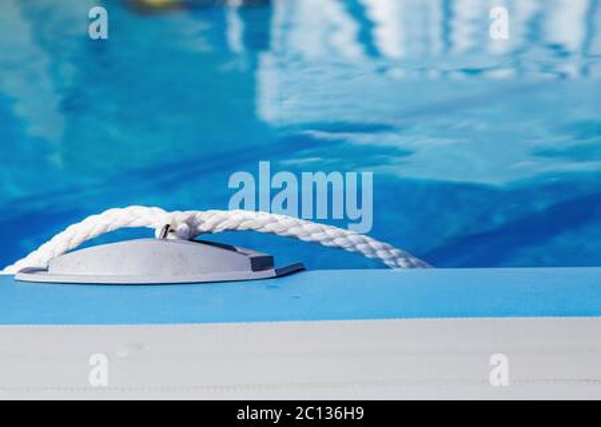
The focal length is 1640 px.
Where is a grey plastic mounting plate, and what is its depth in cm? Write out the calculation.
Location: (156, 263)
Opposite edges: (15, 276), (298, 263)
Size in pixels = √((298 - 15)² + (276 - 263)²) = 283 px
Physical size ≈ 19.5 cm
Depth = focal length · physical size / size in pixels = 1640 · 19.5 / 283 = 113.0 cm
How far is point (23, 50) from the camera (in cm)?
162.7
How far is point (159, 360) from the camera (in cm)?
87.8
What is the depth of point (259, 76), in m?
1.586
